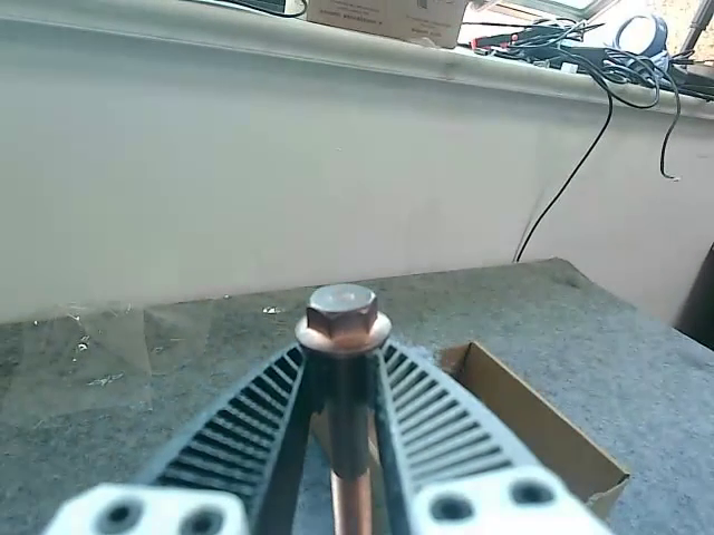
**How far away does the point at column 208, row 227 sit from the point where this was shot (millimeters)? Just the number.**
489

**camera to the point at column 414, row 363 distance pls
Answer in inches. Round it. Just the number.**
4

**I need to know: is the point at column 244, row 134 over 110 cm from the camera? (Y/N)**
N

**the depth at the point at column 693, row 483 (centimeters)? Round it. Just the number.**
40

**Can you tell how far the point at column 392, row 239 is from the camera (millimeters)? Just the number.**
612

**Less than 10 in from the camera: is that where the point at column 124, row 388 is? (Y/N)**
N

